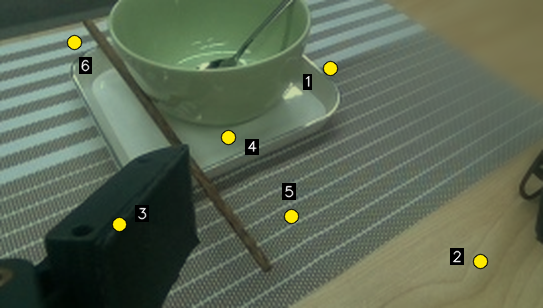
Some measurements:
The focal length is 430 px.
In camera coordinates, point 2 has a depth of 0.23 meters.
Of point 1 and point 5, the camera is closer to point 5.
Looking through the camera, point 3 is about 0.07 meters away.
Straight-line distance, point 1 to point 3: 0.30 meters.
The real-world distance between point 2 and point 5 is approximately 0.11 meters.
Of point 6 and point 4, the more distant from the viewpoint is point 6.
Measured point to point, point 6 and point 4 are 0.17 meters apart.
